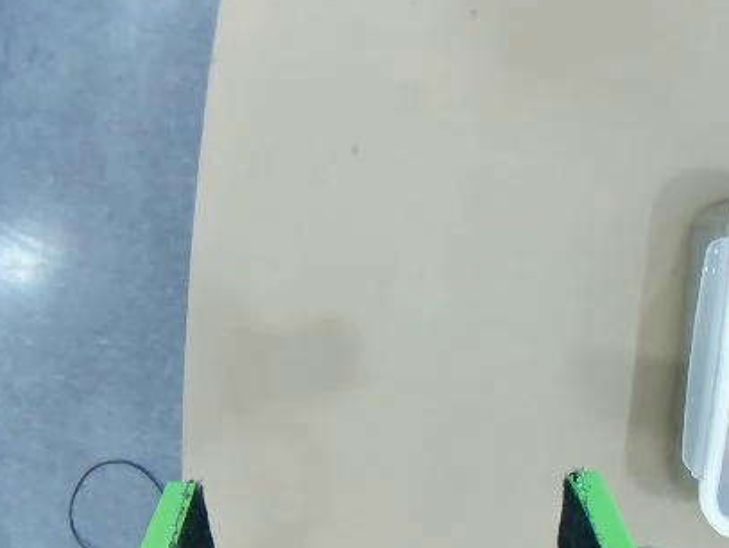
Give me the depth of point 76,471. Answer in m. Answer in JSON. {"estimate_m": 1.216}
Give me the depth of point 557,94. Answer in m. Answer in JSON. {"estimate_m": 0.329}
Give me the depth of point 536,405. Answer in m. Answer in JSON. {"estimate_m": 0.340}
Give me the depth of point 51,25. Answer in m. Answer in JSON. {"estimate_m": 1.154}
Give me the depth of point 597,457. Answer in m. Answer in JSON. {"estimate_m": 0.344}
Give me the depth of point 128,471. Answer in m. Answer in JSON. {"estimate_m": 1.223}
